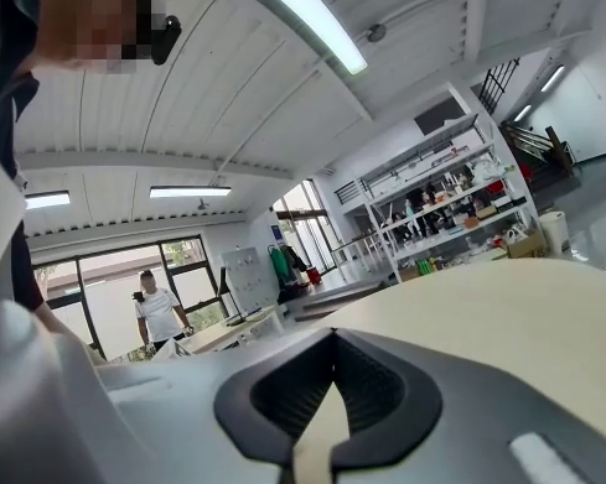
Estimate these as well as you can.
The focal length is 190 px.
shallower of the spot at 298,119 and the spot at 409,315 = The spot at 409,315.
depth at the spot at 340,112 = 7.5 ft.
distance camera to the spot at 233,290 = 11.5 ft.
